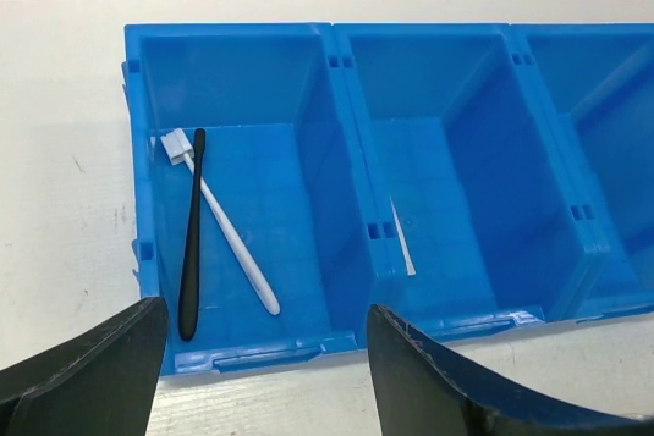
(1) How far does the TCP still need to travel forward to reach the level of the black toothbrush at (190, 279)?
[A] 0.09 m
[B] 0.22 m
[C] 0.34 m
[D] 0.14 m
Solution: D
(2) Work out how far left or right the black toothbrush at (190, 279) is from the claw.
[A] 0.07 m left
[B] 0.07 m right
Solution: A
(3) What's the forward offset of the white toothbrush at (176, 144) from the fingertips along the tool axis?
[A] 0.25 m
[B] 0.13 m
Solution: A
